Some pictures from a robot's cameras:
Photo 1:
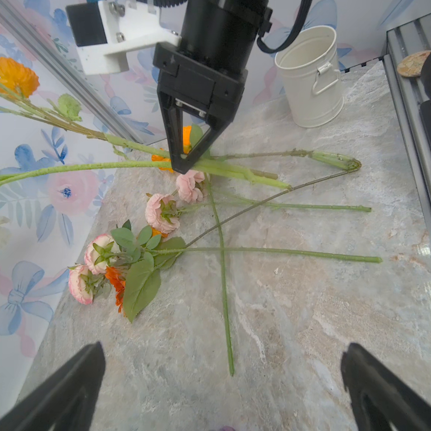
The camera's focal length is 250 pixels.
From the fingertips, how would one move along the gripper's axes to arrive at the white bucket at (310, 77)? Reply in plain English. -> Looks like 0.142 m to the right, 0.091 m up and 0.369 m forward.
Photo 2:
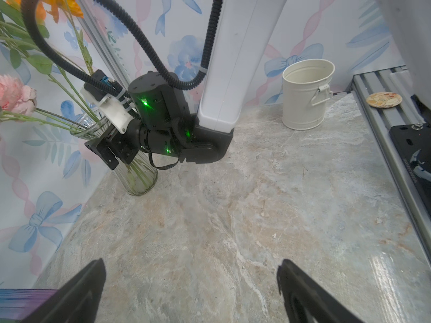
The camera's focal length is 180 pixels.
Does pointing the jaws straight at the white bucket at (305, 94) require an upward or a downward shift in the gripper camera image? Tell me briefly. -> Up, toward the white bucket at (305, 94).
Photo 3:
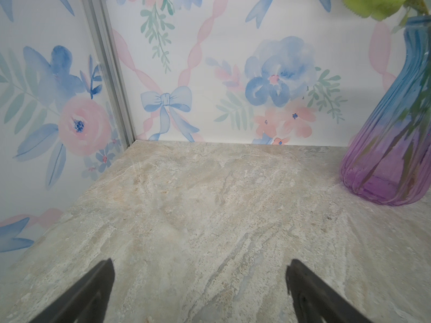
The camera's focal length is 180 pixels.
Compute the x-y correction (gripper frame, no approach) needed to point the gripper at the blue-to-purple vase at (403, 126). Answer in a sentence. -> Slide 0.271 m to the right and 0.025 m up.
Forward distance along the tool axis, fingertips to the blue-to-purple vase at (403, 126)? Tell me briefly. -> Looks like 0.169 m.
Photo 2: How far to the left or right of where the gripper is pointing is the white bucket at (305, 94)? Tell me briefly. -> Probably 0.246 m to the right.
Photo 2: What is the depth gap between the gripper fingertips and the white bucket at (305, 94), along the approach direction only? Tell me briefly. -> Around 0.336 m forward.
